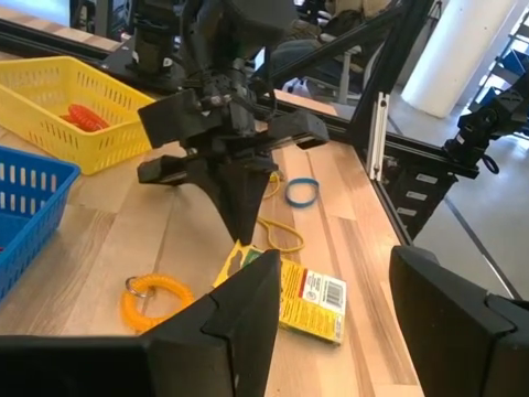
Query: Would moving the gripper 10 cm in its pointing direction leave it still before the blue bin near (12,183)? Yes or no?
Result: yes
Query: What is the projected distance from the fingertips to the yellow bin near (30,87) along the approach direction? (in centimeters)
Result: about 31.3 cm
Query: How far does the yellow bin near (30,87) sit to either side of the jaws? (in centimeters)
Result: left by 31.8 cm
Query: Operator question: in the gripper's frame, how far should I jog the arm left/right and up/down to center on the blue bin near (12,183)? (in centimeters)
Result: left by 23.8 cm, down by 2.4 cm
